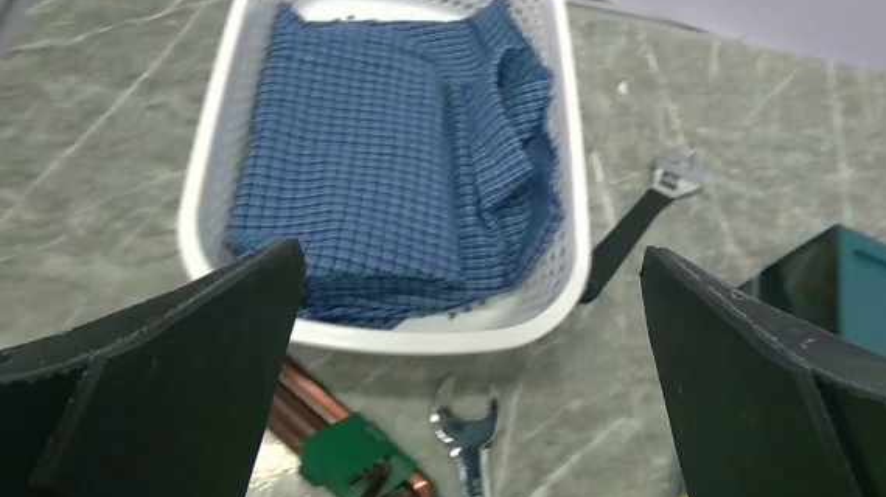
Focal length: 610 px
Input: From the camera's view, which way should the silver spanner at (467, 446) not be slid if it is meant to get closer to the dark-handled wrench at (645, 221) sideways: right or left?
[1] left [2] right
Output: 1
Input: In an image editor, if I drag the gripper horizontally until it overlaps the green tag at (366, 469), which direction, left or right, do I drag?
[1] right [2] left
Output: 2
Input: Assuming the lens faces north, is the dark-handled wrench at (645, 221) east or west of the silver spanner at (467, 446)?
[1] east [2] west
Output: 1
